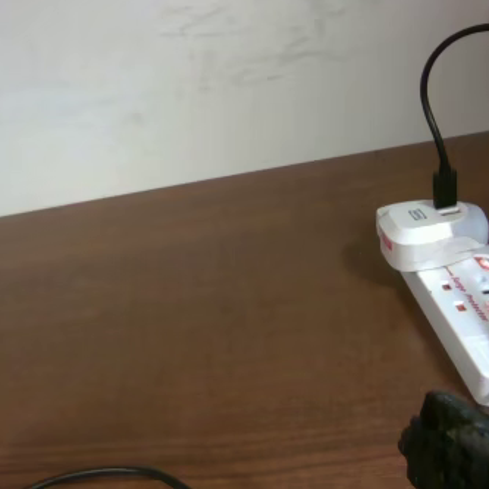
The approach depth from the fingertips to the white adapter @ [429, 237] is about 23 cm.
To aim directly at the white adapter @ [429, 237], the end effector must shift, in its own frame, down.
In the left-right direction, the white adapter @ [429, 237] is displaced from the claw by 16 cm to the right.
